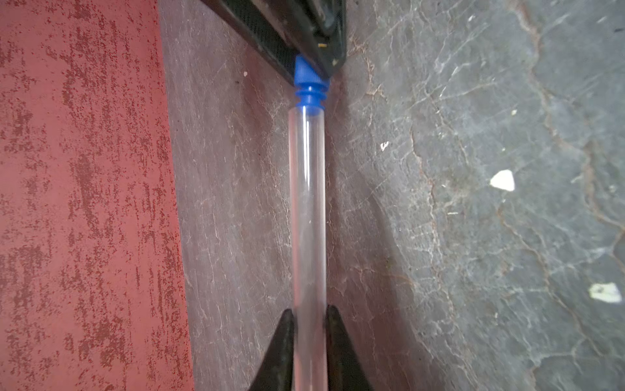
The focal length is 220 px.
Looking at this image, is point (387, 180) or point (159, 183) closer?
point (387, 180)

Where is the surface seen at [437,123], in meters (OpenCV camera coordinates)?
(0.066, -0.035, 0.116)

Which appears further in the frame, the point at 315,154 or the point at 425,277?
the point at 425,277

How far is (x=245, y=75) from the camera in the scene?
24.0 centimetres

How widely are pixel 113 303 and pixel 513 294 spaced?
0.503 meters

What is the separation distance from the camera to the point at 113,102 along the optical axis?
39.5cm

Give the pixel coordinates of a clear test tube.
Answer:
(308, 210)

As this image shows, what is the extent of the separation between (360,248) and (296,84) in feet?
0.345

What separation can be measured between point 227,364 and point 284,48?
1.192 ft

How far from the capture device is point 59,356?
12.20 inches

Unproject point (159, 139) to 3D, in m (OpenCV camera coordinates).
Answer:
(-0.309, -0.103, 0.445)

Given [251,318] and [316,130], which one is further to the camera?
[251,318]

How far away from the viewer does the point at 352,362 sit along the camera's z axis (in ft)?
0.216

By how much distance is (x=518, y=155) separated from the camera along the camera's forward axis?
0.095 meters

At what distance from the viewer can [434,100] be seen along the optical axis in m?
0.116

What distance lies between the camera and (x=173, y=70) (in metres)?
0.405

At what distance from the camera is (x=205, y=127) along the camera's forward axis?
12.44 inches

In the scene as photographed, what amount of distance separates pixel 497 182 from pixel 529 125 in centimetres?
2.4
